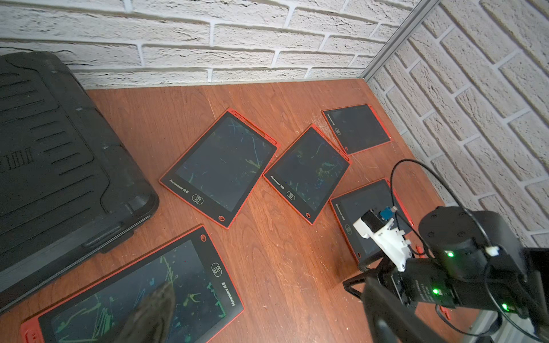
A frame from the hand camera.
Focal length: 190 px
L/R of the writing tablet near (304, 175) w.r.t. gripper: Right.
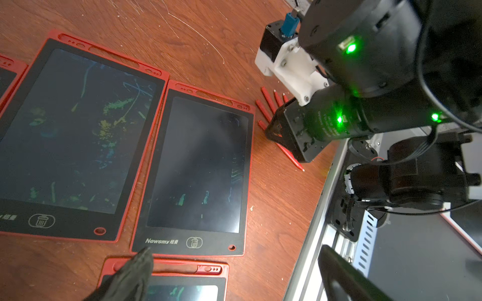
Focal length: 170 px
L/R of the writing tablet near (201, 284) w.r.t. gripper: Left.
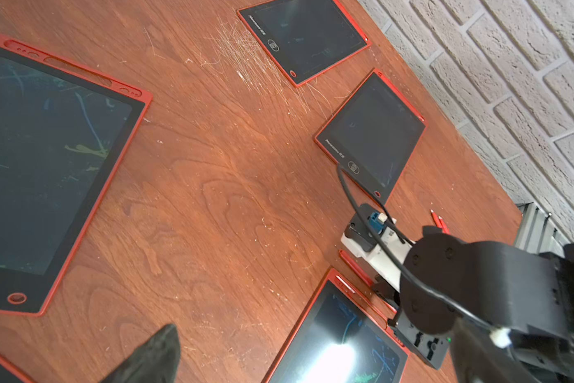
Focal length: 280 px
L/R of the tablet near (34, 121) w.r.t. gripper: Left.
